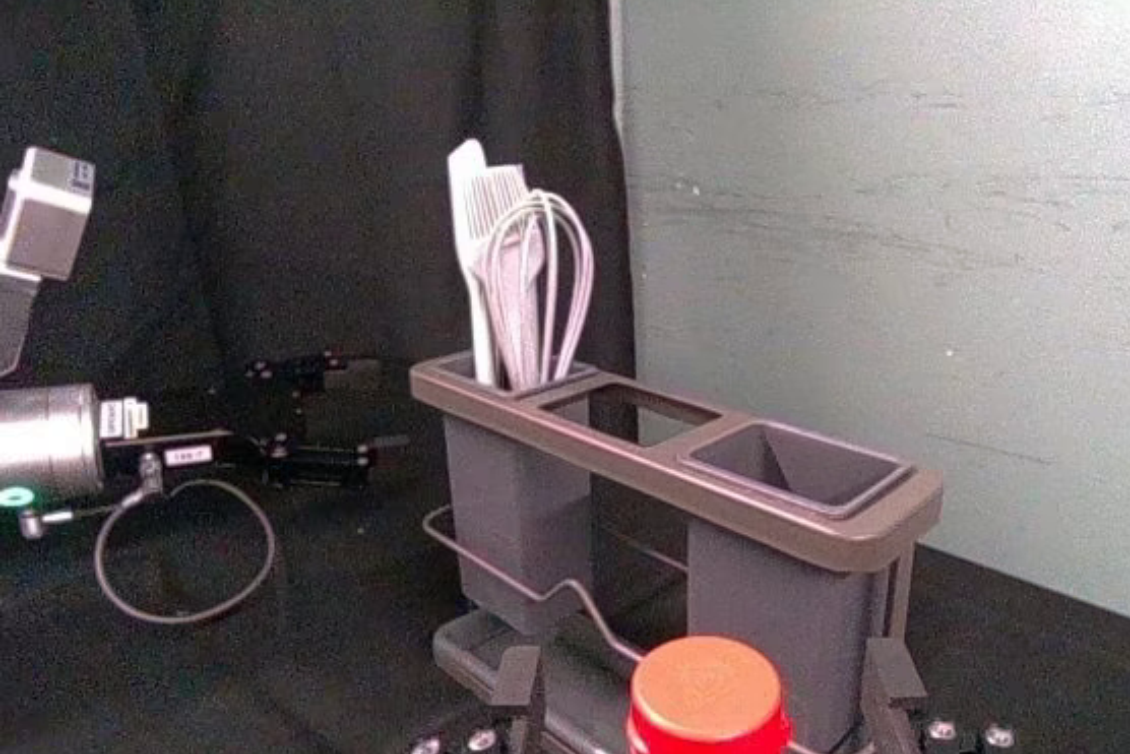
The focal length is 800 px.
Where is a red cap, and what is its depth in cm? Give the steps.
Pixel: (706, 730)
Edge pixels: (626, 734), (789, 734)
Apparent size = 789 - 626 = 163 px
True size ≈ 2.6 cm
Depth = focal length * true size / apparent size = 800 * 2.6 / 163 = 12.8 cm
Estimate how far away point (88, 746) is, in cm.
36.9
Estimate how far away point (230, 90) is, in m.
0.79
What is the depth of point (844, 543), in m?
0.22
